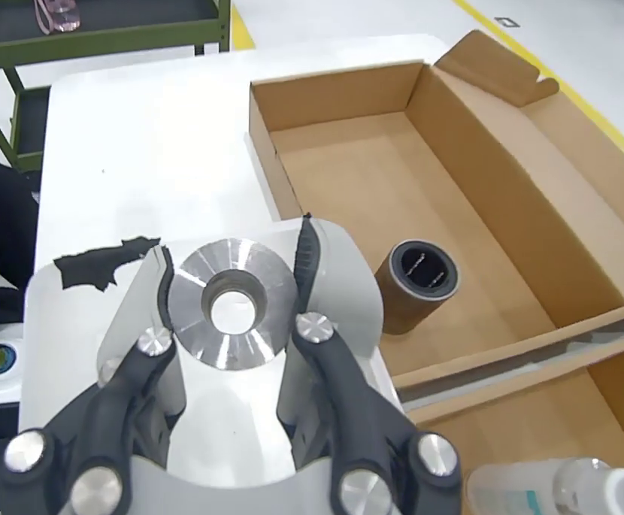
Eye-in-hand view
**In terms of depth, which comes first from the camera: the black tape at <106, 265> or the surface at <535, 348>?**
The black tape at <106, 265>

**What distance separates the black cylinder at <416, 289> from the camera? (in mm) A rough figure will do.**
Approximately 264mm

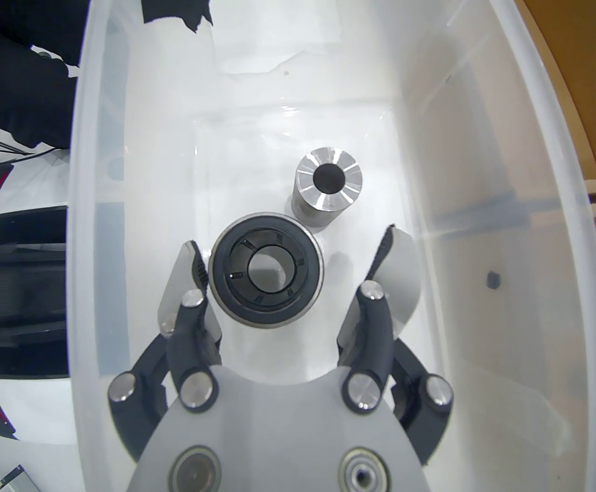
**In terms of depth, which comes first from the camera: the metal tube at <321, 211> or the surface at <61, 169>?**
The metal tube at <321, 211>

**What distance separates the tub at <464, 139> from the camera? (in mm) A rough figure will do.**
Approximately 122mm

